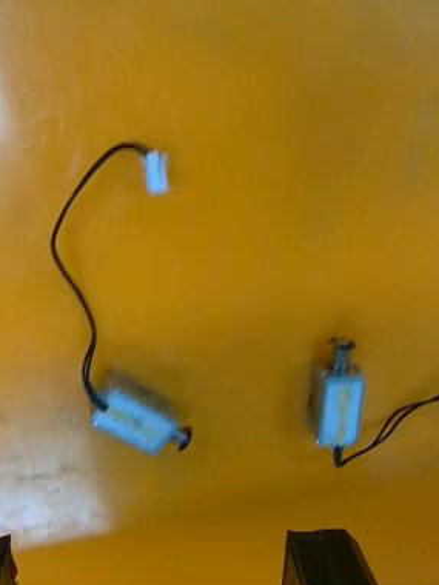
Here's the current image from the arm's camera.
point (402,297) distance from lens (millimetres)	166
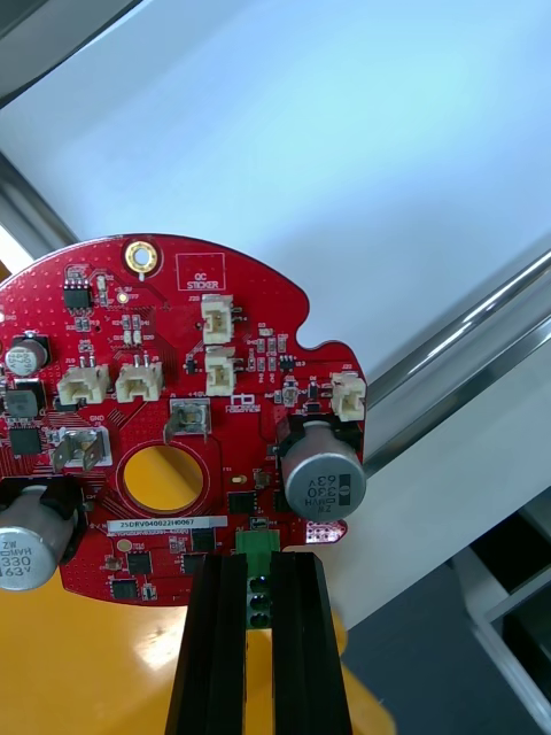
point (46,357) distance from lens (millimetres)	94
